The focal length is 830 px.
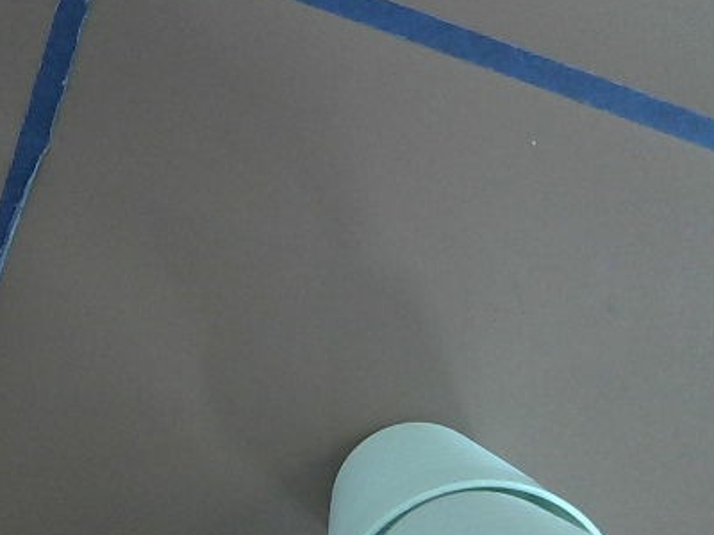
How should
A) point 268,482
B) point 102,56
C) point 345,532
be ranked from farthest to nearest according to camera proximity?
1. point 268,482
2. point 102,56
3. point 345,532

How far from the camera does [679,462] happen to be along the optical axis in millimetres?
294

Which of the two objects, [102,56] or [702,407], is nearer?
[102,56]

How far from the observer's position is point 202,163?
0.263 meters

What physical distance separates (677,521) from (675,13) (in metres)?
0.174

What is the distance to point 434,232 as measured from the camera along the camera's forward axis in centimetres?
27.5

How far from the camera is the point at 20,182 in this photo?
0.257 m

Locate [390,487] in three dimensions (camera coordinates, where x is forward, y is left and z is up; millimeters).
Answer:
(226, -9, -60)

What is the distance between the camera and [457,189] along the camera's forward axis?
0.274 metres

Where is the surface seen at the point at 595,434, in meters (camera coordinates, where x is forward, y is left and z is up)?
(0.289, -0.082, -0.058)

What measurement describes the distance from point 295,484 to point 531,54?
0.531ft

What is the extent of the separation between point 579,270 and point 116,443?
164mm

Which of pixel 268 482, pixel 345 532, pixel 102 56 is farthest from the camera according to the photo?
pixel 268 482

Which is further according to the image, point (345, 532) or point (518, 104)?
point (518, 104)

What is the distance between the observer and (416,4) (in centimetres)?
26.7

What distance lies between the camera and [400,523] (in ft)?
0.661

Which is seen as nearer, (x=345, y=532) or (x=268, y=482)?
(x=345, y=532)

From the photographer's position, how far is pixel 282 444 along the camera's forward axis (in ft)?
0.905

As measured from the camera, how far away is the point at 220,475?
0.274 m

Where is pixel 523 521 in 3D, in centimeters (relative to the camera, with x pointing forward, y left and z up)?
(19.0, -3.8, -5.8)

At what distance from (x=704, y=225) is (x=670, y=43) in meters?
0.062

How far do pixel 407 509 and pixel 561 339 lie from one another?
0.101m
